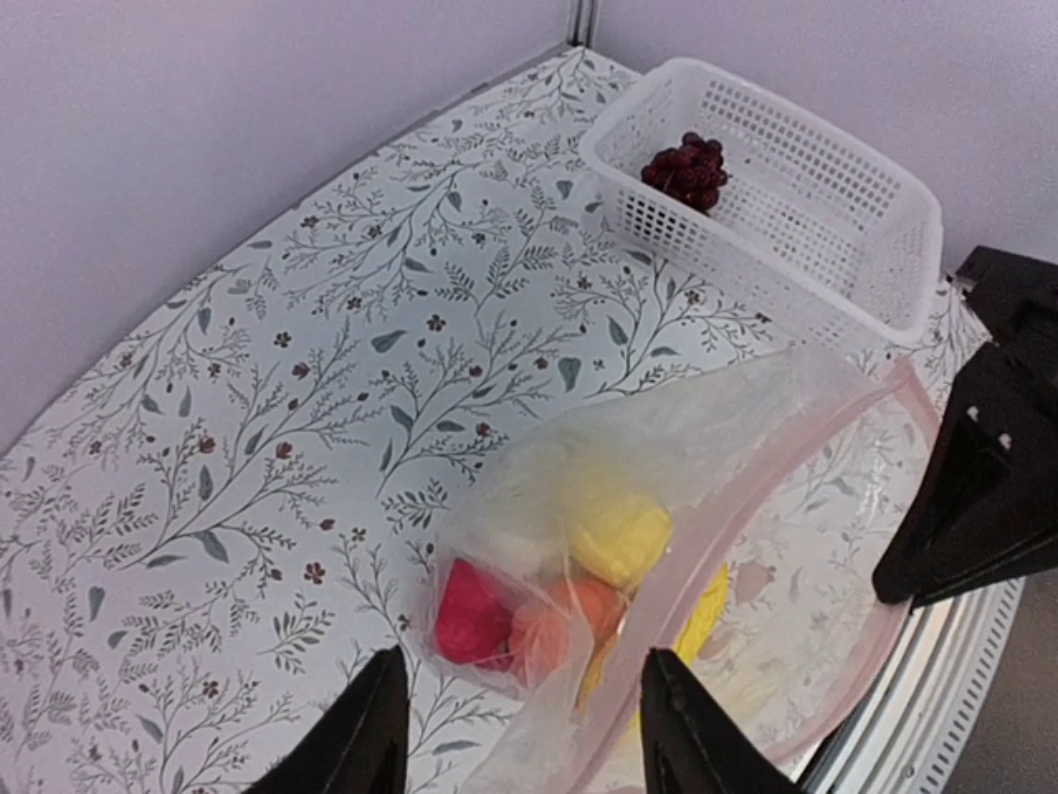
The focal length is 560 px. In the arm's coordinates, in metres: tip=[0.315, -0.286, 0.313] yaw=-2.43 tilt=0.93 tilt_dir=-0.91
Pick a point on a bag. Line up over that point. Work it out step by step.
Bag: at (586, 550)
Going straight down, the gripper lands at: (499, 666)
Error right in the picture ~ 0.049 m
Error up in the picture ~ 0.067 m
Picture right, in the arm's axes = (cos(yaw), sin(yaw)) = (cos(-2.43), sin(-2.43)) = (-0.757, -0.653)
Picture up, in the arm's axes = (-sin(yaw), cos(yaw)) = (0.653, -0.757)
Move = error right * picture right + error up * picture up = 0.049 * (-0.757, -0.653) + 0.067 * (0.653, -0.757) = (0.007, -0.083) m
New position = tip + move = (0.315, -0.286) + (0.007, -0.083) = (0.322, -0.369) m
Length of the move = sqrt(0.007**2 + (-0.083)**2) = 0.083 m
Lined up before moving (within 0.02 m)? 0.083 >= 0.02, so no
